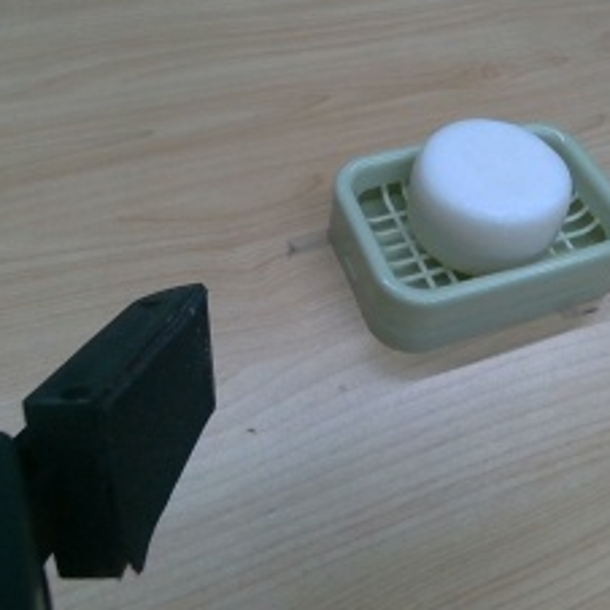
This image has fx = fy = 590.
Q: Should the camera swing right or left to bring the round white soap bar at pixel (489,182) toward the centre of the view?
[A] left
[B] right
A: B
Q: Which side of the frame, left or right, holds the soap dish at pixel (427,306)?
[A] left
[B] right
A: B
